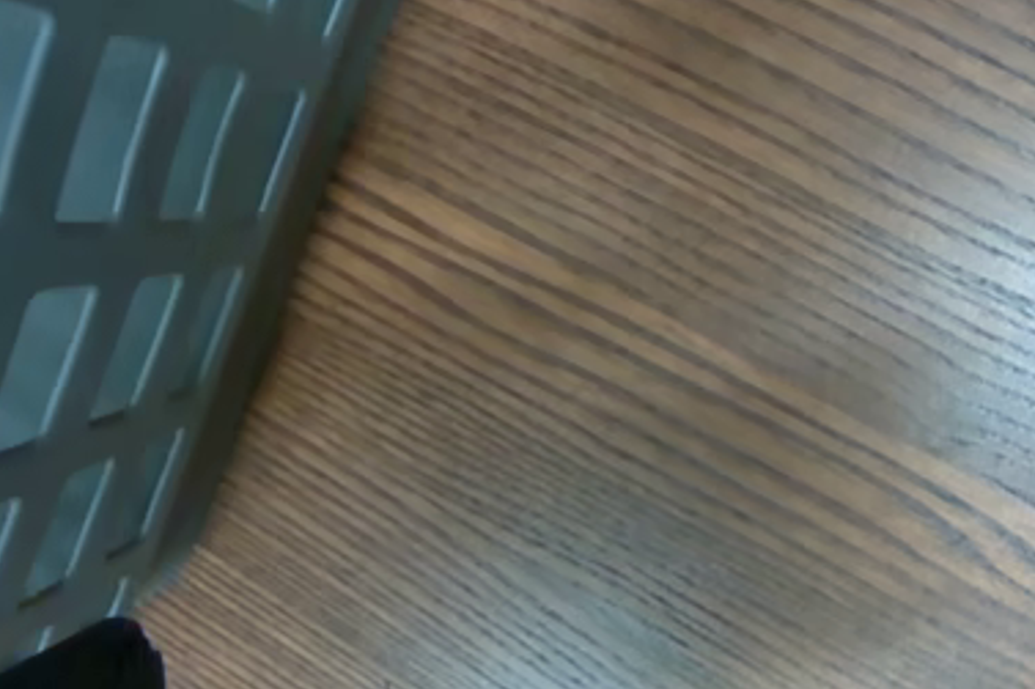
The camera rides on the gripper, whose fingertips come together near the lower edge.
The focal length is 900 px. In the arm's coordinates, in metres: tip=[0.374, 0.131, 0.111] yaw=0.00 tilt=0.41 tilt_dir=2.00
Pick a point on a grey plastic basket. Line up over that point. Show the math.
Grey plastic basket: pixel (64, 37)
Going straight down, the gripper lands at: (716, 460)
Offset right in the image ≈ -0.072 m
Offset up in the image ≈ 0.071 m
Image right, in the arm's axes = (cos(yaw), sin(yaw)) = (cos(0.00), sin(0.00)) = (1.000, 0.000)
Image up, in the arm's axes = (-sin(yaw), cos(yaw)) = (0.000, 1.000)
Move = offset right * image right + offset up * image up = -0.072 * (1.000, 0.000) + 0.071 * (0.000, 1.000) = (-0.072, 0.071) m
Target = tip + move = (0.374, 0.131) + (-0.072, 0.071) = (0.302, 0.202) m
Distance to move = sqrt((-0.072)^2 + 0.071^2) = 0.101 m
Lined up before moving (within 0.02 m)? 0.101 >= 0.02, so no
